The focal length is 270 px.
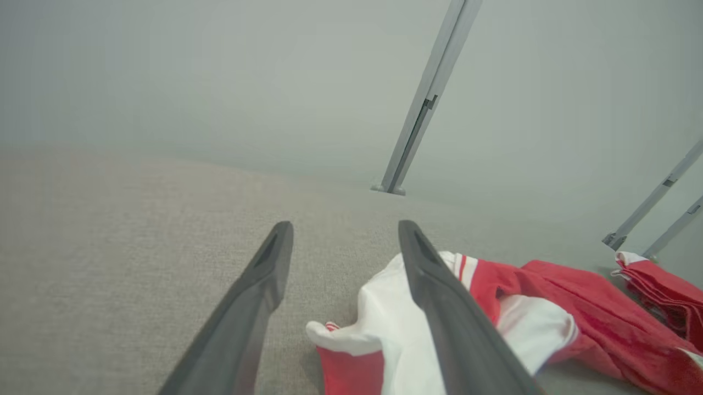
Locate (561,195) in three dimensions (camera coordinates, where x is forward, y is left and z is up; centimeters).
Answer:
(89.7, -71.6, 4.8)

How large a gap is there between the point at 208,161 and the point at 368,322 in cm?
64.4

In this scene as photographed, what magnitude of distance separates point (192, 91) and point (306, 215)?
0.462 metres

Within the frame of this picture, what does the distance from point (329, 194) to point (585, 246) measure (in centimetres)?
49.2

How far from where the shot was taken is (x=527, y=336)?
16.3 centimetres

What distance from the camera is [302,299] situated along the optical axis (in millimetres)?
218

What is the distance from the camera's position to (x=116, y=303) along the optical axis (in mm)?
178

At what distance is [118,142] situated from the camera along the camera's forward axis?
0.601m

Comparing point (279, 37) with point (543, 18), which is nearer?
point (279, 37)

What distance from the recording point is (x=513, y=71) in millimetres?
648

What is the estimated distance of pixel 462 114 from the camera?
69.6 cm

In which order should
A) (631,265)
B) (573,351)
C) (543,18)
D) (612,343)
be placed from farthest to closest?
(543,18)
(631,265)
(612,343)
(573,351)

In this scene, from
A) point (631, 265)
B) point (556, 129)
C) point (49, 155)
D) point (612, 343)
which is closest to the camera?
point (612, 343)

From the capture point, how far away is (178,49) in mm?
524

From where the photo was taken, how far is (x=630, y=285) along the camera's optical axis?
37.1 cm

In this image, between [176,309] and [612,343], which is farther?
[612,343]

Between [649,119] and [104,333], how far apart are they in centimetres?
127.3

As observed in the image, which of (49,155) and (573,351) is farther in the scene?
(49,155)

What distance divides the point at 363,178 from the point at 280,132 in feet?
0.827

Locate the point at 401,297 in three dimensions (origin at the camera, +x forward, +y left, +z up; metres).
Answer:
(0.181, -0.034, -0.059)

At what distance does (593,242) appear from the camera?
0.535m

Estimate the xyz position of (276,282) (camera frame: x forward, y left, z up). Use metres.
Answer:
(0.081, 0.022, -0.022)

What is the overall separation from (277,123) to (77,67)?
406 mm
